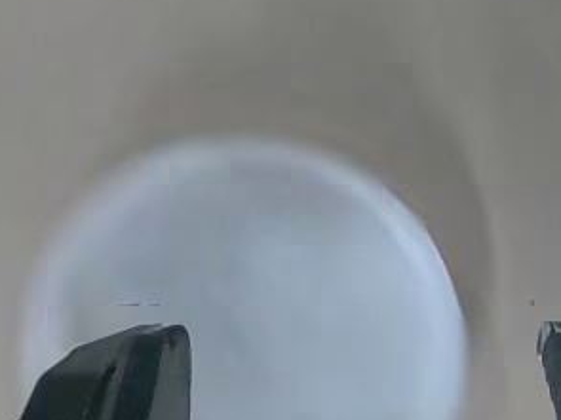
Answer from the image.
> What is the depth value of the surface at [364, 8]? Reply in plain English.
Estimated at 130 millimetres.
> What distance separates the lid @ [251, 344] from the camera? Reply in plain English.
Approximately 124 millimetres.
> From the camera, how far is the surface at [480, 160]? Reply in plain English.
Roughly 129 millimetres.
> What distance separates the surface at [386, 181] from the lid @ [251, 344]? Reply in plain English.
Approximately 36 millimetres.
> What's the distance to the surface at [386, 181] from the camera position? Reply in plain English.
Estimated at 128 millimetres.
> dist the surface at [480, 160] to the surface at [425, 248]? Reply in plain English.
Just about 18 millimetres.
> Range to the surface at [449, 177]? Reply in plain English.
128 millimetres, roughly.
